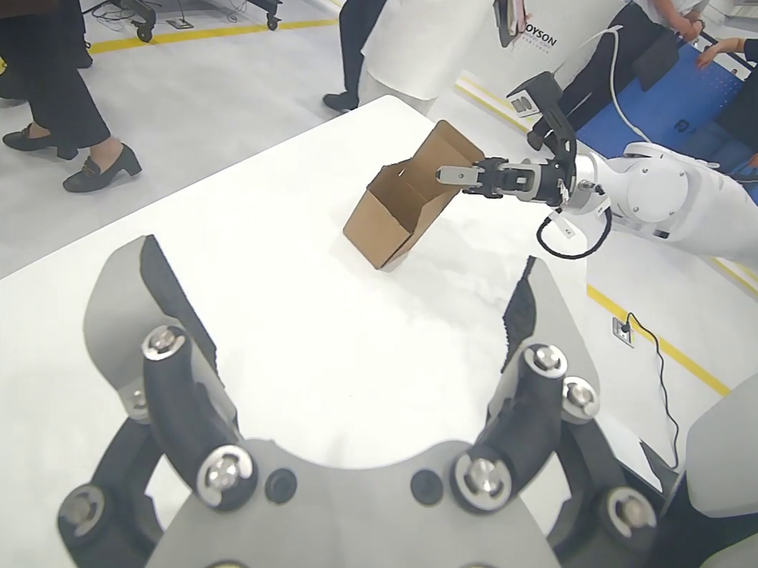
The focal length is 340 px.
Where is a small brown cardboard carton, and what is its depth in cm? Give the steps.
Pixel: (404, 197)
Endpoints: (360, 252), (459, 133)
Span in the image = √((459 - 360)² + (252 - 133)²) = 155 px
Actual span ≈ 19.9 cm
Distance = focal length · actual span / span in the image = 340 · 19.9 / 155 = 43.7 cm
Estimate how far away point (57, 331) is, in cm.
27.5
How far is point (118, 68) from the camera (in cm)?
154.3
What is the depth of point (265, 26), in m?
2.448
